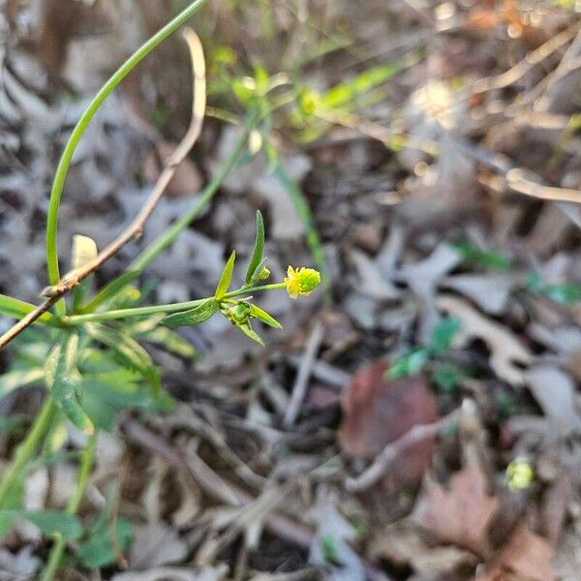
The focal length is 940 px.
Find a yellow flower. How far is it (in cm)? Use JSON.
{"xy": [301, 281], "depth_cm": 29.8}
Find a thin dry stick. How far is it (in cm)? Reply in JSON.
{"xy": [398, 450], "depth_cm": 41.3}
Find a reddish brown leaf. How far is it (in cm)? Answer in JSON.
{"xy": [386, 417], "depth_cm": 42.5}
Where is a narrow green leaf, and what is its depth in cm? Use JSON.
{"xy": [302, 215], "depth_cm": 43.6}
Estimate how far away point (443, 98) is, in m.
0.51
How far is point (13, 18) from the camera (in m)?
0.44
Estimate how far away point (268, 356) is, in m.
0.45
